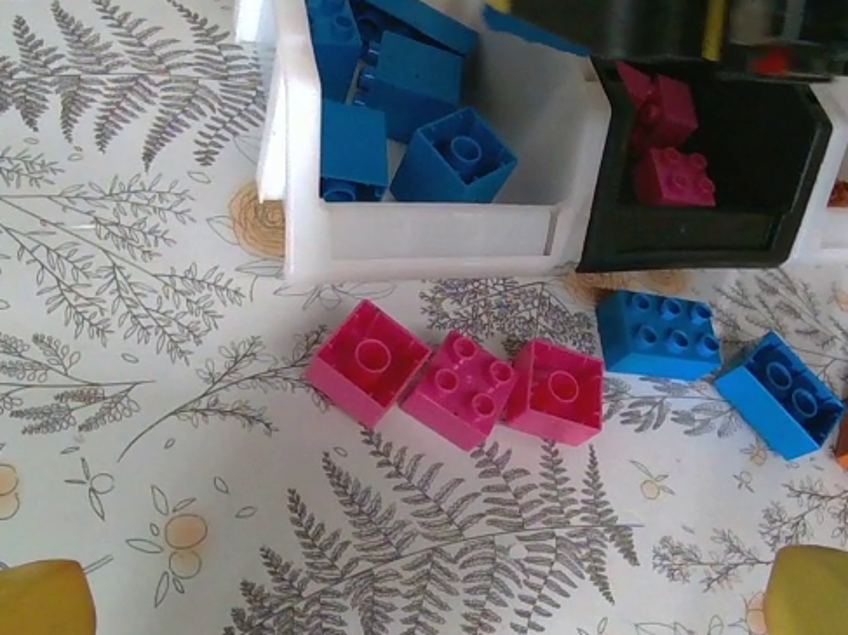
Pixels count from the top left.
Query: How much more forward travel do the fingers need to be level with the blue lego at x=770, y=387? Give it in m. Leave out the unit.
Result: 0.190
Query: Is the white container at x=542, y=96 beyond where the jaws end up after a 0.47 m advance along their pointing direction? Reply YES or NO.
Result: NO
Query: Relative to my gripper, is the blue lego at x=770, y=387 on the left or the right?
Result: right
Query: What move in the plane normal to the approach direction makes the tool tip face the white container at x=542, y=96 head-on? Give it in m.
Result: right: 0.049, up: 0.041
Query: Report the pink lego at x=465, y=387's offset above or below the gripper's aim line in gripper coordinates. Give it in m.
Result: down: 0.052
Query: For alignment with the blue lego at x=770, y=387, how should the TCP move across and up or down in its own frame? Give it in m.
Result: right: 0.154, down: 0.077
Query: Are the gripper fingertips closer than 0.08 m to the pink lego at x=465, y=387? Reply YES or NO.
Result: NO
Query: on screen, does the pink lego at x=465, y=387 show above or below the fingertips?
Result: above
